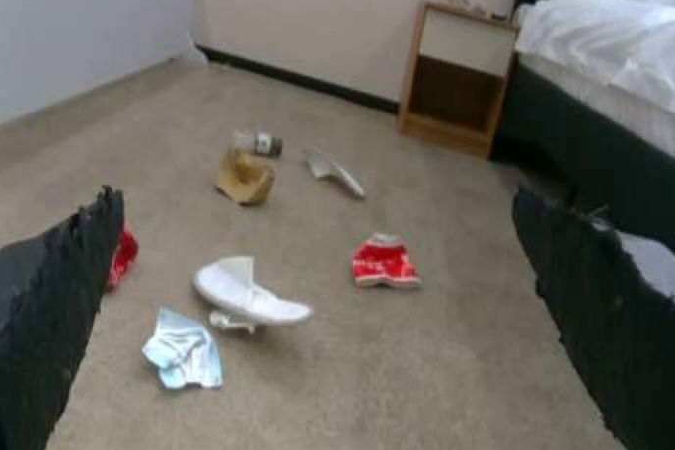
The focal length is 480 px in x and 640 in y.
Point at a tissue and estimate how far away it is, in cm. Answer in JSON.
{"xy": [184, 349], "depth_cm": 75.9}
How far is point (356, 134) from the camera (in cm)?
200.1
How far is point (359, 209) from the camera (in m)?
1.39
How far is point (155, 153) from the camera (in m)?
1.41
